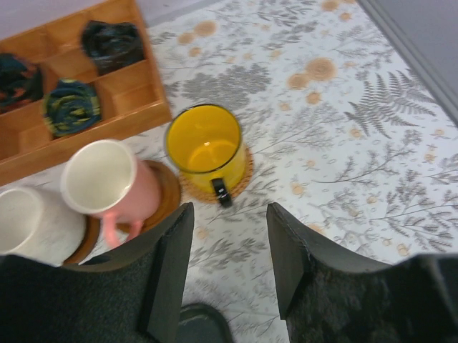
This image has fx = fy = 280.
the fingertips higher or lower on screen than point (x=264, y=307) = Higher.
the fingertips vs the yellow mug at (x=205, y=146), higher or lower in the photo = Lower.
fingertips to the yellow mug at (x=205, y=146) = 25.5cm.
